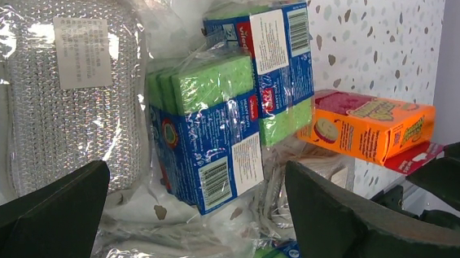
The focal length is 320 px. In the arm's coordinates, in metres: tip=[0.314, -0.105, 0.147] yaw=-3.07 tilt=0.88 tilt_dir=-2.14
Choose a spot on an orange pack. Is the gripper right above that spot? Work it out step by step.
Orange pack: at (371, 129)
Going straight down, the gripper lands at: (128, 132)
Gap right in the picture ≈ 0.219 m
Gap up in the picture ≈ -0.017 m
Picture right, in the arm's axes = (cos(yaw), sin(yaw)) = (cos(-3.07), sin(-3.07)) = (-0.997, -0.072)
Picture up, in the arm's axes = (-sin(yaw), cos(yaw)) = (0.072, -0.997)
Move = gap right * picture right + gap up * picture up = 0.219 * (-0.997, -0.072) + (-0.017) * (0.072, -0.997) = (-0.220, 0.001) m
New position = tip + move = (0.314, -0.105) + (-0.220, 0.001) = (0.094, -0.104) m
Length of the move = sqrt((-0.220)^2 + 0.001^2) = 0.220 m
Lined up (within 0.02 m)? 0.220 >= 0.02, so no
